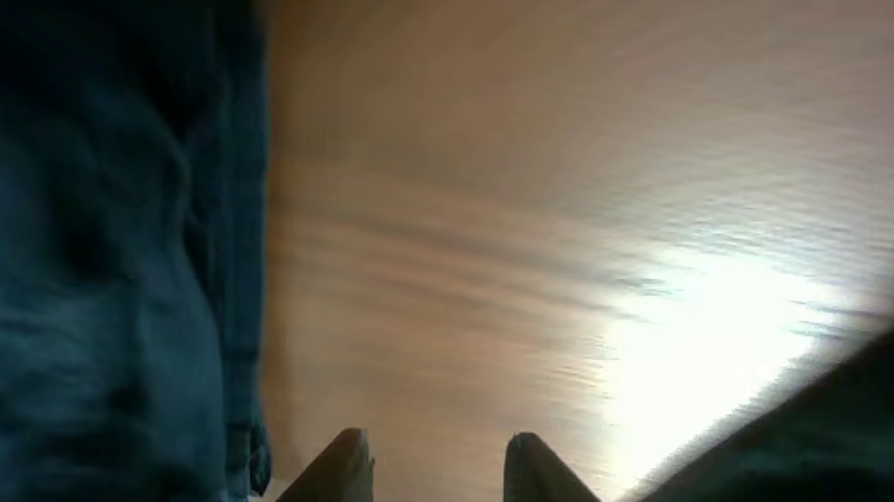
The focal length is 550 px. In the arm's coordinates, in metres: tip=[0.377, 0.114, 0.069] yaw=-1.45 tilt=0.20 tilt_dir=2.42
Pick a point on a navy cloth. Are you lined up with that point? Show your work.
Navy cloth: at (81, 66)
Going straight down, the gripper lands at: (479, 229)
Gap right in the picture ≈ -0.115 m
Gap up in the picture ≈ 0.044 m
Picture right, in the arm's axes = (cos(yaw), sin(yaw)) = (cos(-1.45), sin(-1.45)) = (0.121, -0.993)
Picture up, in the arm's axes = (-sin(yaw), cos(yaw)) = (0.993, 0.121)
Move = gap right × picture right + gap up × picture up = -0.115 × (0.121, -0.993) + 0.044 × (0.993, 0.121) = (0.030, 0.120) m
Target = tip + move = (0.377, 0.114) + (0.030, 0.120) = (0.407, 0.234) m
Distance to move = √(0.030² + 0.120²) = 0.124 m
Lined up (within 0.02 m)? 0.124 ≥ 0.02, so no
